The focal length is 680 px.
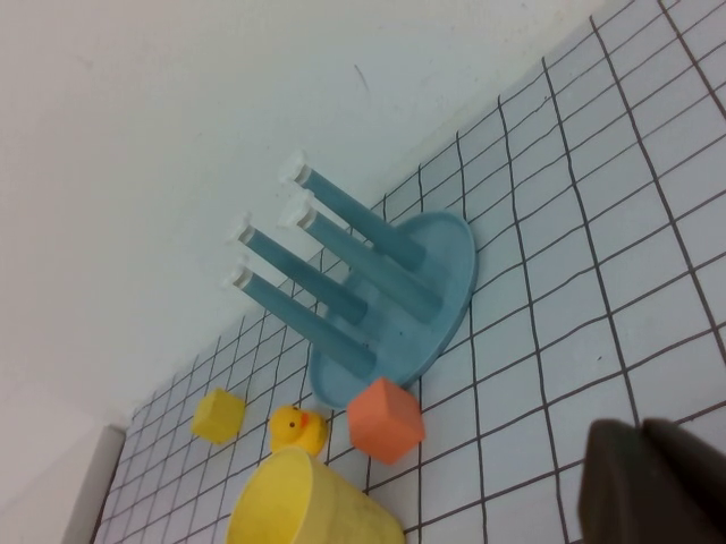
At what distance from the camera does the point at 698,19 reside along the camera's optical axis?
0.438m

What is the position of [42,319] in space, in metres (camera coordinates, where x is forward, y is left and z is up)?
(0.769, 0.346, -0.044)

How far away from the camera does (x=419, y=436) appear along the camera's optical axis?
42.4 cm

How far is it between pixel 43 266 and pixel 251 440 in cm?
29.7

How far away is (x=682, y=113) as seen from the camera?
0.406 metres

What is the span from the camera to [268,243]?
0.504 metres

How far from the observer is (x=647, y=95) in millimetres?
437

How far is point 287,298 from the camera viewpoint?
47.2 centimetres

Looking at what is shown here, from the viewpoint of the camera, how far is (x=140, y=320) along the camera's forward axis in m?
0.771

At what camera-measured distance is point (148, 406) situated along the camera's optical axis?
85.8cm

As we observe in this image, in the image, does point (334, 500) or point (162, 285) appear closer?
point (334, 500)

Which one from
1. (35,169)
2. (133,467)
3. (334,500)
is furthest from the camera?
(133,467)

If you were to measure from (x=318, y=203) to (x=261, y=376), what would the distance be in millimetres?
214

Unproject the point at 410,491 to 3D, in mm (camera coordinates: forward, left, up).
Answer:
(410, -34, -126)

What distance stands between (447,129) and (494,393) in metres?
0.278

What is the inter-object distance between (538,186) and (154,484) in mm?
510

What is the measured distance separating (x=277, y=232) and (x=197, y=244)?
83 millimetres

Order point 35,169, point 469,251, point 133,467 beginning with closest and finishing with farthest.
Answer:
point 469,251, point 35,169, point 133,467

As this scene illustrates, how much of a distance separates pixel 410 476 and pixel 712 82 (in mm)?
292

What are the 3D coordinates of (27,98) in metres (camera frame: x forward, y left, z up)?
(0.577, 0.272, 0.152)

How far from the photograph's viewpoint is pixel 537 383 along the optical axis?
38.0 cm

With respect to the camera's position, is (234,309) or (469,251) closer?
(469,251)

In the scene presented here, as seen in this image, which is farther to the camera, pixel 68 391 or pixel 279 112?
pixel 68 391
